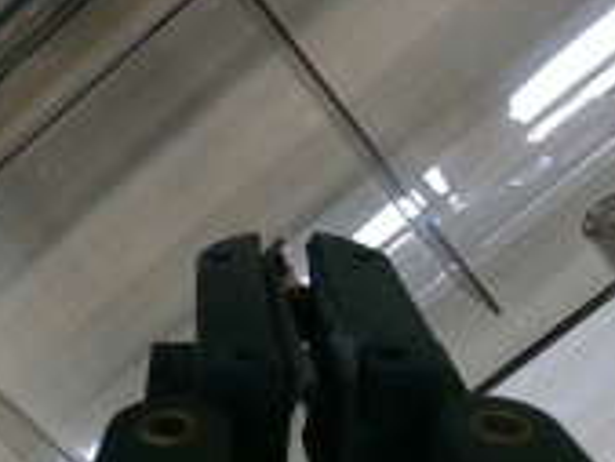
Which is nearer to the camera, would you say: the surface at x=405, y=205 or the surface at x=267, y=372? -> surface at x=267, y=372
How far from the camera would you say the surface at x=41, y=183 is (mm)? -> 152
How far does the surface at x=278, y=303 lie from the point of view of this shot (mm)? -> 96
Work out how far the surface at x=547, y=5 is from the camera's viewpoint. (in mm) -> 162
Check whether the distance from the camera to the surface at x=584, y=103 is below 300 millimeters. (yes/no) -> Yes
